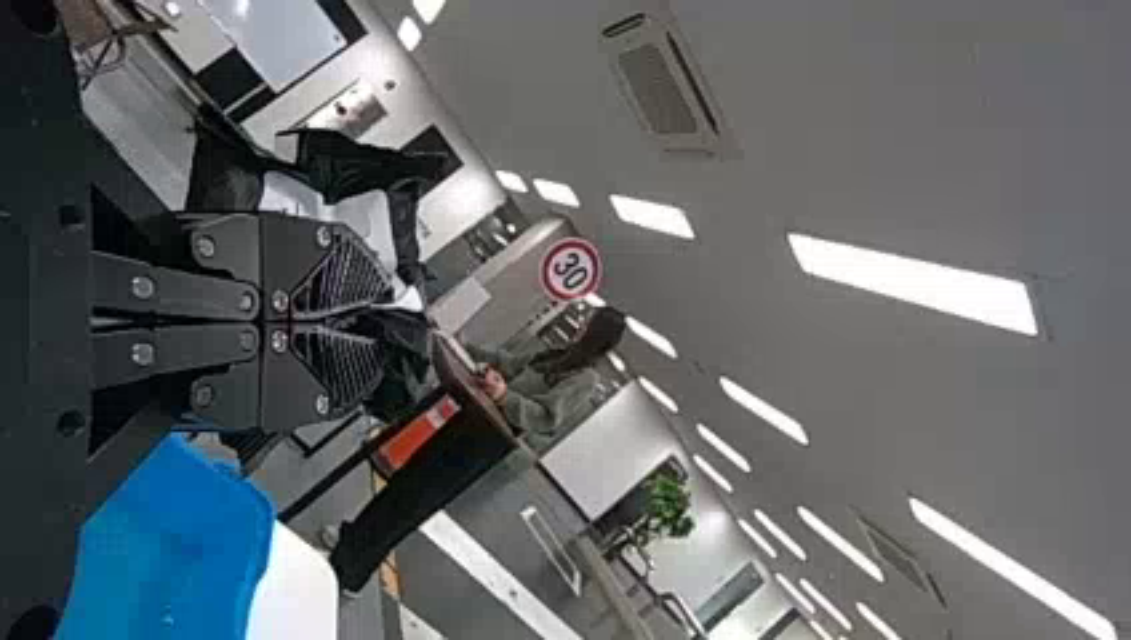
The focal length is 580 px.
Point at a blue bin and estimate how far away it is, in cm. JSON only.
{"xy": [174, 545], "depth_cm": 57.5}
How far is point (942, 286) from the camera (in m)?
2.379
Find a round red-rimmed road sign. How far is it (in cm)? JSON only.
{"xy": [572, 260], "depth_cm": 417.1}
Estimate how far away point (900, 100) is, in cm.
205.4
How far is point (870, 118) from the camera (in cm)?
222.4
